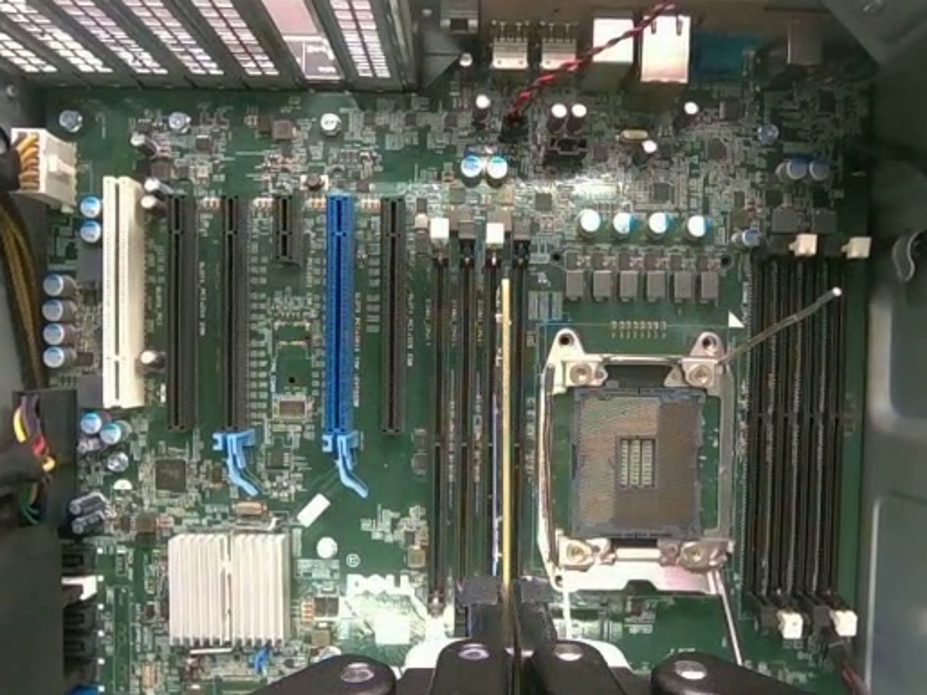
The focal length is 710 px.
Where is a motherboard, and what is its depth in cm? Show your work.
Location: (390, 347)
Opposite edges: (82, 424), (861, 393)
Apparent span = √((861 − 82)² + (424 − 393)²) = 780 px
True span ≈ 30.3 cm
Depth = focal length × true span ÷ apparent span = 710 × 30.3 ÷ 780 = 27.6 cm
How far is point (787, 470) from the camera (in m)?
0.279
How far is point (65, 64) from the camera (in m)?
0.251
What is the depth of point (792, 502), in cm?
27.9
